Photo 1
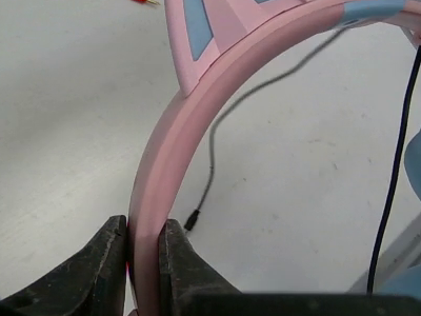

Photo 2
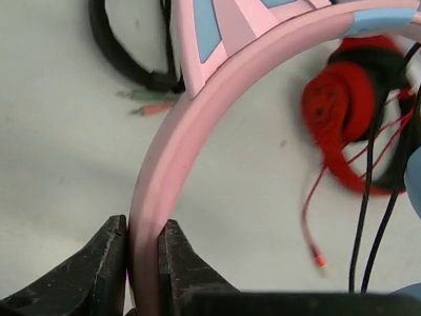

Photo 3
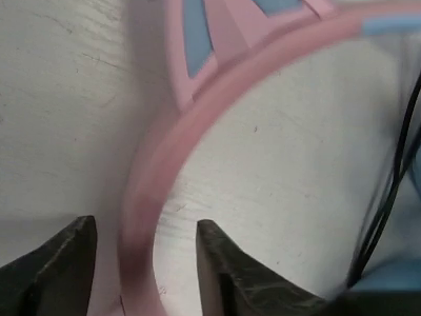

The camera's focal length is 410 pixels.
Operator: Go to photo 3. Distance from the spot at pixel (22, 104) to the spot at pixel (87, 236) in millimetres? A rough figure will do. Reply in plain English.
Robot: Straight-line distance, the spot at pixel (87, 236) to the spot at pixel (22, 104): 49 millimetres.
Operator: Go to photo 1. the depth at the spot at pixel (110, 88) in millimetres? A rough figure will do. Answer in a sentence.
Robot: The range from the camera to the spot at pixel (110, 88) is 384 millimetres.
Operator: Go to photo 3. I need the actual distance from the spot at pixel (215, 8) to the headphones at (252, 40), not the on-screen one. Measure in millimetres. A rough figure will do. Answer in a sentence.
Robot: In the real scene, the spot at pixel (215, 8) and the headphones at (252, 40) are separated by 15 millimetres, point to point.
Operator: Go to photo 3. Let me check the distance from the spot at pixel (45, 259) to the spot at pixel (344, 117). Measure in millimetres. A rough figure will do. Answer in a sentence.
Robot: The distance separating the spot at pixel (45, 259) and the spot at pixel (344, 117) is roughly 137 millimetres.
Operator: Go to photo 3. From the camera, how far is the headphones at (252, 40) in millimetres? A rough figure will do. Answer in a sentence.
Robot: The photo places the headphones at (252, 40) at a depth of 131 millimetres.
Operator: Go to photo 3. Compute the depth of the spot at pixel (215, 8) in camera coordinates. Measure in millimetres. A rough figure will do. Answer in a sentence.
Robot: Relative to the camera, the spot at pixel (215, 8) sits at a depth of 128 millimetres.
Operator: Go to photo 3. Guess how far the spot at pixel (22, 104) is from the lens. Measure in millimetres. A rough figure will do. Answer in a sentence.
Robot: Seen from the camera, the spot at pixel (22, 104) lies at a depth of 131 millimetres.
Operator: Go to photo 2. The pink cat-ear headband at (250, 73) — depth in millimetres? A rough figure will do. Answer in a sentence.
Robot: The photo places the pink cat-ear headband at (250, 73) at a depth of 131 millimetres.
